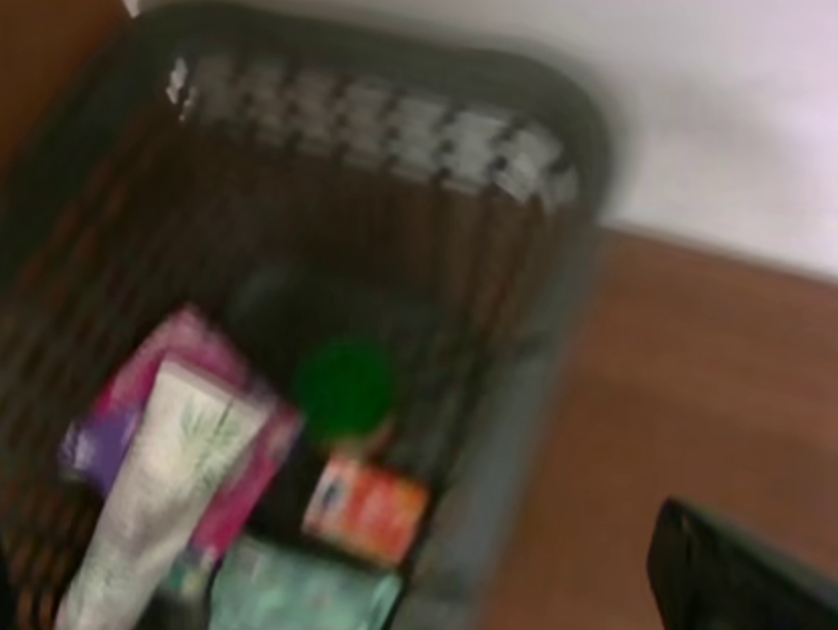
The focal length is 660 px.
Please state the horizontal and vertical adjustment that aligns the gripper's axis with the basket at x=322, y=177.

Left 0.8 centimeters, then down 5.0 centimeters.

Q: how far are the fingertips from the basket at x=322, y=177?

39.3 centimeters.

